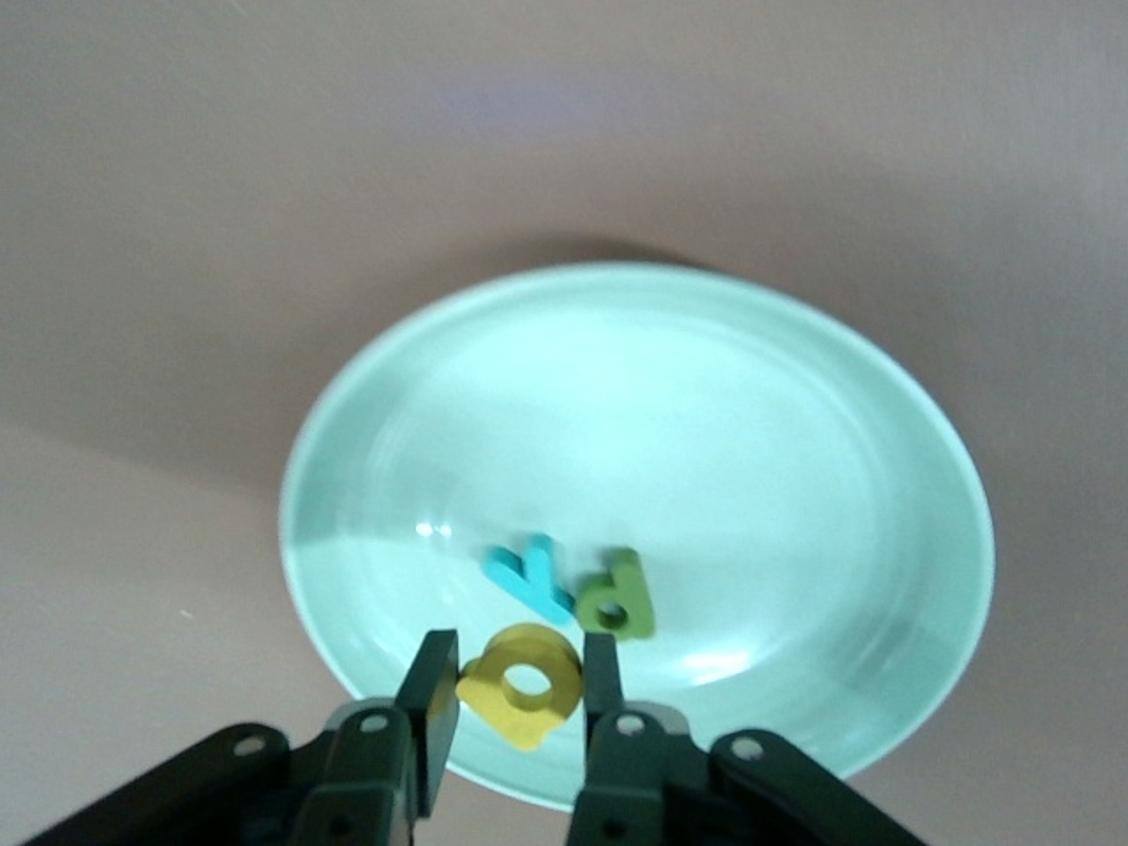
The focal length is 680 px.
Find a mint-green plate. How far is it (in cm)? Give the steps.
Location: (682, 415)
Edges: (297, 445), (993, 559)
Size in the image = √((993 − 297)² + (559 − 445)²) = 705 px
Actual size ≈ 18.4 cm
Depth = focal length × actual size / size in the image = 680 × 18.4 / 705 = 17.7 cm
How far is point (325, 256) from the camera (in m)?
0.184
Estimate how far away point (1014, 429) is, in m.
0.186
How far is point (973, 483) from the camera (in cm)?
16.7
